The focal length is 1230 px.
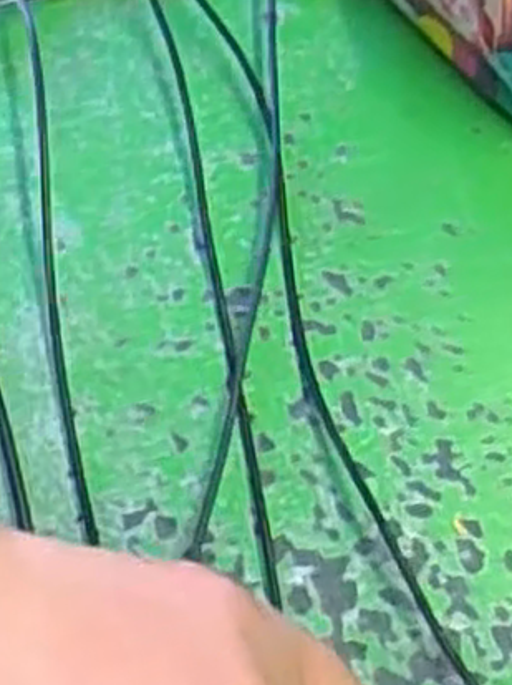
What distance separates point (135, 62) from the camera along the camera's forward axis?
0.292 meters

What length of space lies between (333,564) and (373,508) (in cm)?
1.4

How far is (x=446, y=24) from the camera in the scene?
0.271m

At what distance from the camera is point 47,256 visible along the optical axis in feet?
0.894

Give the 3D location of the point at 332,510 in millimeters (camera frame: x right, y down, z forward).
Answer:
(15, 33, 252)

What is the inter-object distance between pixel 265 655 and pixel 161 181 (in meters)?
0.127

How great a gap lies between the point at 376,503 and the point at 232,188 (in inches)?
3.09

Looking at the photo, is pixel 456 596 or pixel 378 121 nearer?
pixel 456 596

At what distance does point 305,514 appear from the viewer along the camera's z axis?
25.2 cm

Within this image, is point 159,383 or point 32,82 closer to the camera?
point 159,383

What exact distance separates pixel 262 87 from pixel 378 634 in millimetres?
126

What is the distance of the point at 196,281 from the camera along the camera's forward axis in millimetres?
271

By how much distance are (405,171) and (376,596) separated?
97 mm

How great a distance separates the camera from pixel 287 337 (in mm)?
267

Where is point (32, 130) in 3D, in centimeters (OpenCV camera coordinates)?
(-5.3, -5.0, 28.7)

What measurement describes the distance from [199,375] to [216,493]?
2.5 centimetres

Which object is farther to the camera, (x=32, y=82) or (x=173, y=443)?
(x=32, y=82)

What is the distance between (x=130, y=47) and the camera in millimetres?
294

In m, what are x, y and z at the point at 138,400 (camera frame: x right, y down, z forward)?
(-0.025, 0.012, 0.260)

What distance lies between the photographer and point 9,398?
0.853 feet

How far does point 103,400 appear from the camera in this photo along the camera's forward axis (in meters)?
0.260
